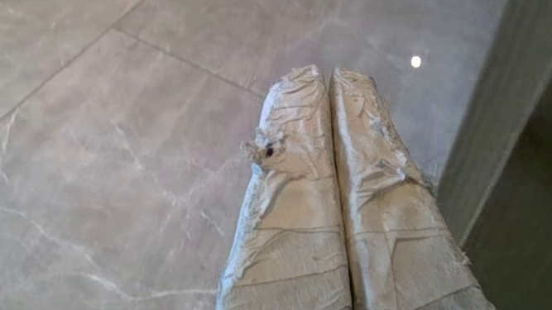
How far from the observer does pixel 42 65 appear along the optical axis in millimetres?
1095

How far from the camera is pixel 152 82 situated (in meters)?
1.058

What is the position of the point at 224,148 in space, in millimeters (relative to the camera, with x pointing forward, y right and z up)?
(963, -96, 13)

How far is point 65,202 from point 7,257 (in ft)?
0.392

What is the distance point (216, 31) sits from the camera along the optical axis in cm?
114.0

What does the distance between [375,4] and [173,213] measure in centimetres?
65.1

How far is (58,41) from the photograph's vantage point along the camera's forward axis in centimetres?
113.7

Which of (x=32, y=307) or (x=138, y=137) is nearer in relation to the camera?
(x=32, y=307)

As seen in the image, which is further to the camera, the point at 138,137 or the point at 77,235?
the point at 138,137

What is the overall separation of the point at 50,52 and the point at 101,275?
1.756 ft

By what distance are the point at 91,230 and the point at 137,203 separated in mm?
83

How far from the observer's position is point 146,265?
84.1cm

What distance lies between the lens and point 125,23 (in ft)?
3.814

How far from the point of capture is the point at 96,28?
3.787 ft

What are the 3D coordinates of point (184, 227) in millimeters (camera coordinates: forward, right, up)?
(877, -152, -117)

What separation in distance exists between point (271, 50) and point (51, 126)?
45.4 cm

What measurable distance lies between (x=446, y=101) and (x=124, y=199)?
2.022ft

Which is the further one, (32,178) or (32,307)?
(32,178)

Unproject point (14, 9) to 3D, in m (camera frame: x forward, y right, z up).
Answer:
(1.201, -0.605, 0.335)

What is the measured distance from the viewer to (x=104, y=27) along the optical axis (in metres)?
1.157

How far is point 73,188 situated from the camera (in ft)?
3.031
